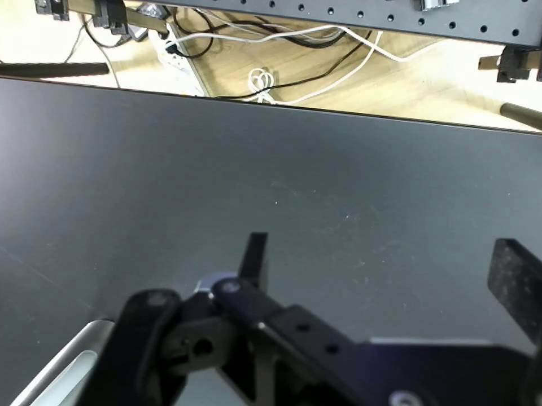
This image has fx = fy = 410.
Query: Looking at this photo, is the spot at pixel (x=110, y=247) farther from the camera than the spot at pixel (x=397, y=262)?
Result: yes
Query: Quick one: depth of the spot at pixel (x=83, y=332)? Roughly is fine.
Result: Maybe 68 cm.
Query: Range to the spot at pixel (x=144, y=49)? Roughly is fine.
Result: Its depth is about 141 cm.
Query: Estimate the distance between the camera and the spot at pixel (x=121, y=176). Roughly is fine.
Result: Somewhere near 61 cm.
